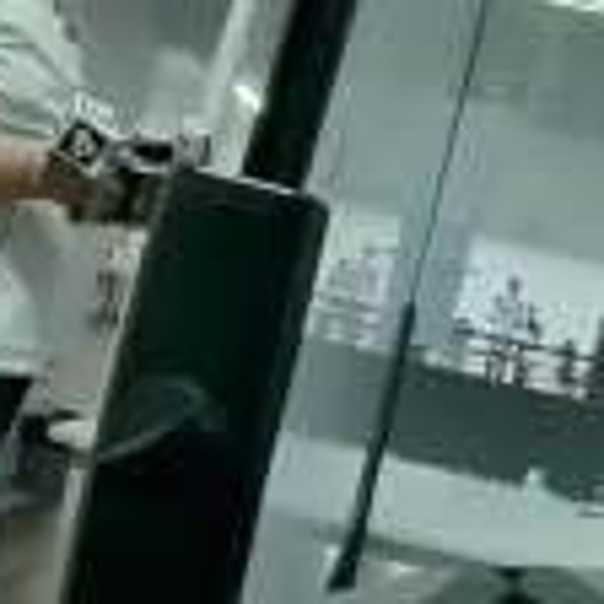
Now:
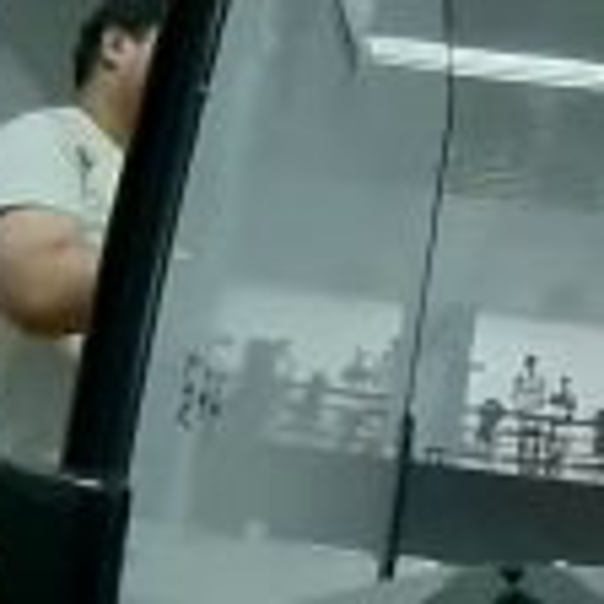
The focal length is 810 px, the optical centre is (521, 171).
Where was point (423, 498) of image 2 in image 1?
[411, 398]
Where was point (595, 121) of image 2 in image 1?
out of view
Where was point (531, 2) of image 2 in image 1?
out of view
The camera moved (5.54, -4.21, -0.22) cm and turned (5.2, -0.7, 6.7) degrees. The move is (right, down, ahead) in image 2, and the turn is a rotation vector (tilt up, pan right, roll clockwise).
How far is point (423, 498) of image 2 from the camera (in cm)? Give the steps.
In image 1: (411, 398)
Lens distortion: too large to triangulate
Estimated depth ≈ 194.6 cm
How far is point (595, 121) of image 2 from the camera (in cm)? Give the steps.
In image 1: out of view, so can't triangulate
Estimated depth ≈ 221.7 cm
